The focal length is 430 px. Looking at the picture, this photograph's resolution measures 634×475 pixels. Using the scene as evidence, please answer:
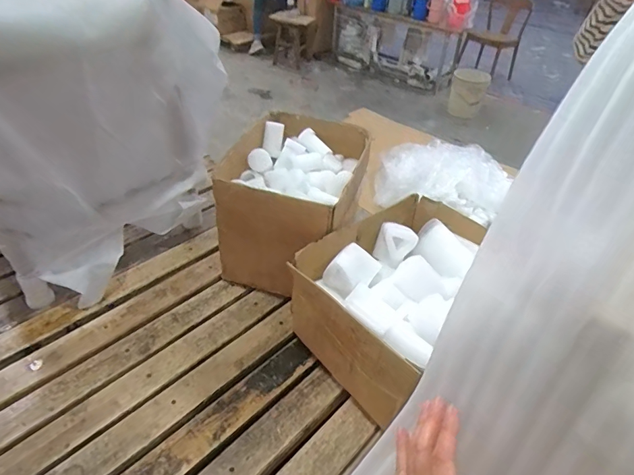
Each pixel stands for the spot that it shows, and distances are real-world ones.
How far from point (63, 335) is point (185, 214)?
0.47 meters

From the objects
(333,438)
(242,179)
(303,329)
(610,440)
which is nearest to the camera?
(610,440)

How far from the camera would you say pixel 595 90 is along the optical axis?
1.044ft

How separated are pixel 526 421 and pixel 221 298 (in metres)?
0.96

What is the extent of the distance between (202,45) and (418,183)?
1.62 m

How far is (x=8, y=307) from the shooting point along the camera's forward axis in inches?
45.05

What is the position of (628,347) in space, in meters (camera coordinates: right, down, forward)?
(0.211, 0.074, 0.291)

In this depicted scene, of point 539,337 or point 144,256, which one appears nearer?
point 539,337

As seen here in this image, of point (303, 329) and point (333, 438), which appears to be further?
point (303, 329)

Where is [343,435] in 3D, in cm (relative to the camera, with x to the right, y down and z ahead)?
(5.7, 42.2, 91.9)

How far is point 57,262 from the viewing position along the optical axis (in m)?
1.12

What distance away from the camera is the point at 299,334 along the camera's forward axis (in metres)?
1.07

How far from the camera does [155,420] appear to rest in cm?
91.9

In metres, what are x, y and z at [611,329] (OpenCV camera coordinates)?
(0.202, 0.063, 0.296)

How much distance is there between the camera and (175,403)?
37.34 inches

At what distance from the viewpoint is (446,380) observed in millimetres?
416

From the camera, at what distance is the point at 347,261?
3.256 ft

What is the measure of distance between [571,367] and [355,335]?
536 millimetres

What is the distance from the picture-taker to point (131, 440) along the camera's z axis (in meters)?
0.89

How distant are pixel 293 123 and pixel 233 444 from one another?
89.0 cm

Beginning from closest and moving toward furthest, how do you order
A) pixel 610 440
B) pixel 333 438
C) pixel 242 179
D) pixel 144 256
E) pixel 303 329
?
pixel 610 440
pixel 333 438
pixel 303 329
pixel 242 179
pixel 144 256

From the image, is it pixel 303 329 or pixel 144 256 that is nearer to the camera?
pixel 303 329

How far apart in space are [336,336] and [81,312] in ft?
2.27
